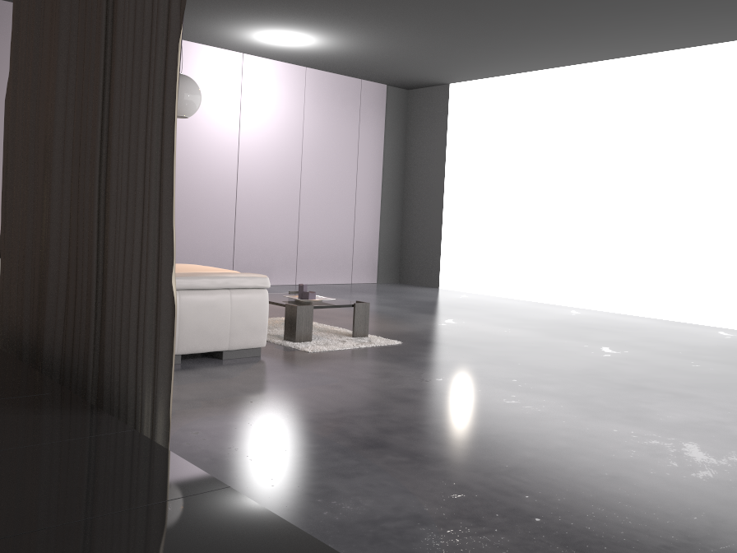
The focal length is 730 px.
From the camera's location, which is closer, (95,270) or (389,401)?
(95,270)

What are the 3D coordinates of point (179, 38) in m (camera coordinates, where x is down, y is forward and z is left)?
(-0.72, 2.17, 0.57)

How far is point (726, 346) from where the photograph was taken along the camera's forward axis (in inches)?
248

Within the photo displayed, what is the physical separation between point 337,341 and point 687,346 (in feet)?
9.86

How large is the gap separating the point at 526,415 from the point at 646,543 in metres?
1.44

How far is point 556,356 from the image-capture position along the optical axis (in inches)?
211

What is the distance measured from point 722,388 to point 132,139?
12.5 ft

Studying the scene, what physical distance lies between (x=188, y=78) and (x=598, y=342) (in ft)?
12.8

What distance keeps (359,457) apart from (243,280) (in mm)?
2040

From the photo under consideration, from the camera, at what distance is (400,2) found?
6.76m

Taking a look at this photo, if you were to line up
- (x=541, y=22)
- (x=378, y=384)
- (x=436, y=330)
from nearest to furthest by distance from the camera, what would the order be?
(x=378, y=384) → (x=436, y=330) → (x=541, y=22)

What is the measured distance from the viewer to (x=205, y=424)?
3199 millimetres

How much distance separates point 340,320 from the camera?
6.73 m

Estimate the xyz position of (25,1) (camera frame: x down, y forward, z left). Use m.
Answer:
(-1.30, 3.38, 1.62)

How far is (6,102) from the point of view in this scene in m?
3.55

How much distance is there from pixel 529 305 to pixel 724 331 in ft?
7.36

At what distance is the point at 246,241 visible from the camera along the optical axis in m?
9.50

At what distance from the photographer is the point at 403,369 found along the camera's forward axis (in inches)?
181

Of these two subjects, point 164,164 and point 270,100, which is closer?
point 164,164

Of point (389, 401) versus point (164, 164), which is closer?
point (164, 164)

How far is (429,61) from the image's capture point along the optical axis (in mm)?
9130

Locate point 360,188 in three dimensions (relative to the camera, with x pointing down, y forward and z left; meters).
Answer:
(-1.29, 10.69, 0.12)

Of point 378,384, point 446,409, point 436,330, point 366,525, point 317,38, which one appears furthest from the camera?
point 317,38
